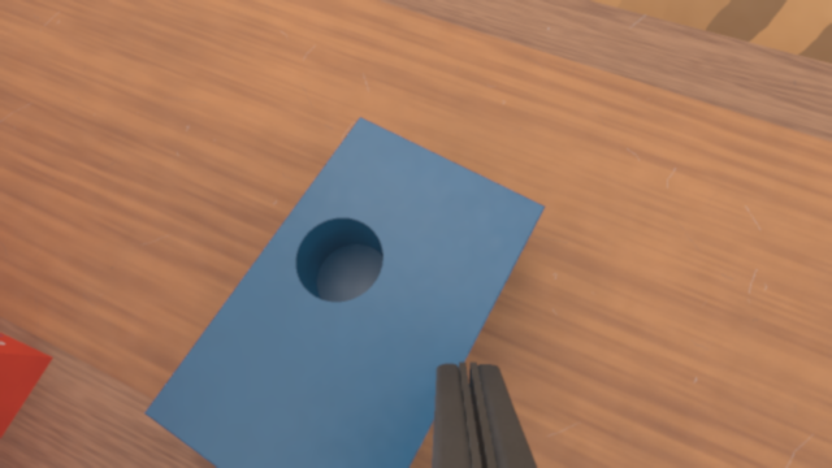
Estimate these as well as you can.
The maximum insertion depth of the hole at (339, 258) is 2.8 centimeters.
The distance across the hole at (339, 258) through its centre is 2.9 centimeters.
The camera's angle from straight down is 20 degrees.
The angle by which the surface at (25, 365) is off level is 90 degrees.
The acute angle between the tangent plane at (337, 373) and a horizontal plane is 0 degrees.
